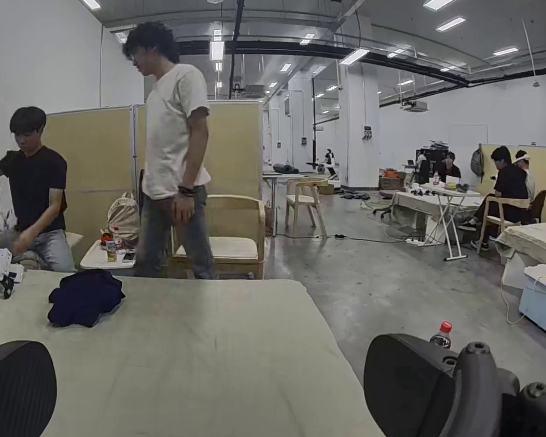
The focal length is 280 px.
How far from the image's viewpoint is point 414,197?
3779 mm

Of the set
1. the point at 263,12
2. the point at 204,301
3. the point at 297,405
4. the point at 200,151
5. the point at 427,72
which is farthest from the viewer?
the point at 427,72

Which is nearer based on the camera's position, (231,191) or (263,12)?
(231,191)

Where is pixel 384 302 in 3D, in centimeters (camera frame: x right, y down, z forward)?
(84.4, 61.2, 193.3)

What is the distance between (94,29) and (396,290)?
4700 mm

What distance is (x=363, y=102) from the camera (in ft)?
23.953

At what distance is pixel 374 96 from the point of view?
735.0cm

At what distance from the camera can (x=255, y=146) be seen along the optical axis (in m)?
2.037

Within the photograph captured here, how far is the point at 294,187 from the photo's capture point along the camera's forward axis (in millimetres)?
3549

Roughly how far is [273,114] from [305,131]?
986mm

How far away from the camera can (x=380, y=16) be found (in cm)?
593.0

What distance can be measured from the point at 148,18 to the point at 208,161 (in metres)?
6.548

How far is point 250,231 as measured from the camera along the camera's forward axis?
191.1 cm

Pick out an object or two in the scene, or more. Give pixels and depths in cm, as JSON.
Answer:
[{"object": "dark navy long-sleeved shirt", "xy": [86, 296], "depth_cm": 74.2}]

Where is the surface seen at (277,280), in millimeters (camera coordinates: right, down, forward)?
(26, 268, 1189)

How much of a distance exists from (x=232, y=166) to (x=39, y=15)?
2438mm

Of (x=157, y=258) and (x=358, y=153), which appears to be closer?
(x=157, y=258)

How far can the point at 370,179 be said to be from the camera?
25.691 feet
